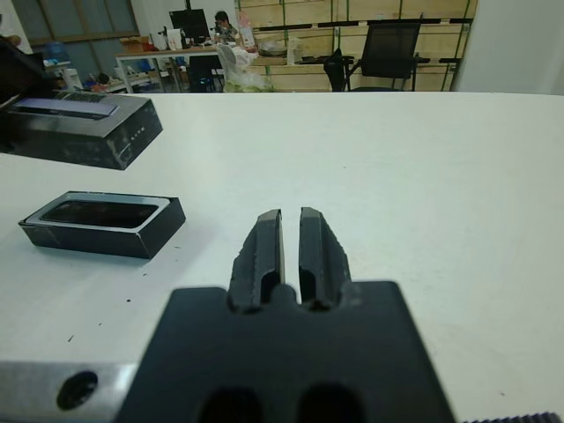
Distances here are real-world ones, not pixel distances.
pixel (294,204)–pixel (330,58) distance: 2286 millimetres.
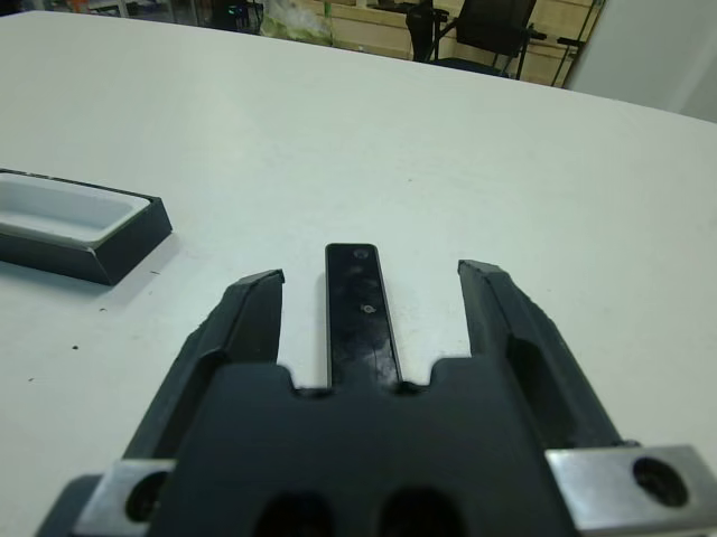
pixel (482,18)–pixel (108,232) distance: 2578 millimetres.
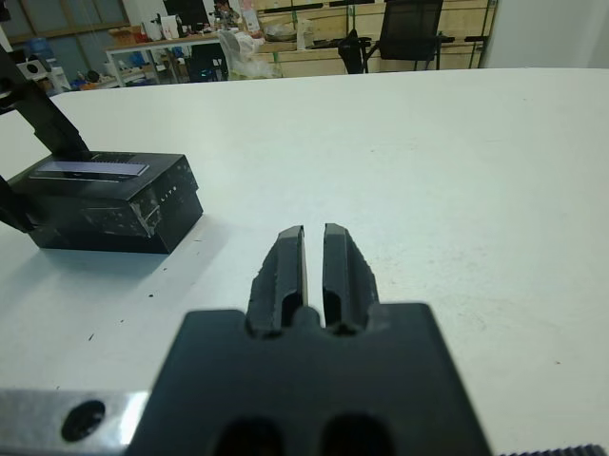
pixel (83,30)–pixel (589,391) distance: 5559 millimetres.
